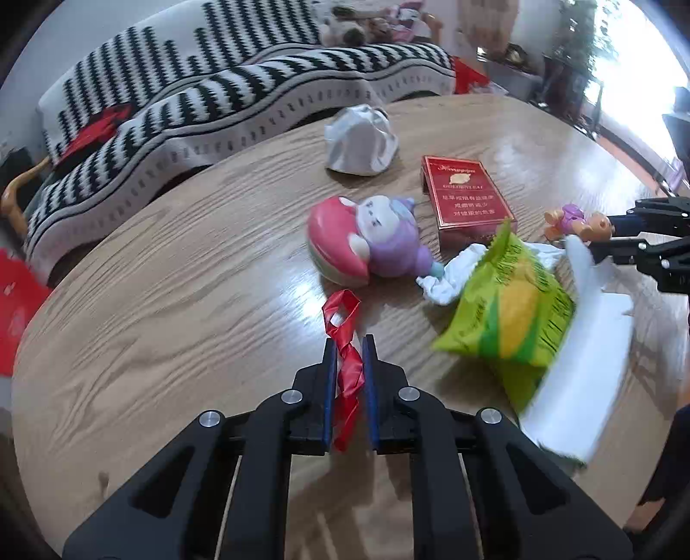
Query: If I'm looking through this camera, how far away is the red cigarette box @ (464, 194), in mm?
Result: 171
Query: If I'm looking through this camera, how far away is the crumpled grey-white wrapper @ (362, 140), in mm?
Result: 202
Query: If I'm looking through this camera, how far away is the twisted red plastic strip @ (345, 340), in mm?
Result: 122
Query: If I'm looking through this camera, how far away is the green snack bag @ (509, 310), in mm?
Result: 98
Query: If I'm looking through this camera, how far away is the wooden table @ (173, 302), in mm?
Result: 168
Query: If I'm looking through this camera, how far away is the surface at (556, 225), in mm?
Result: 158
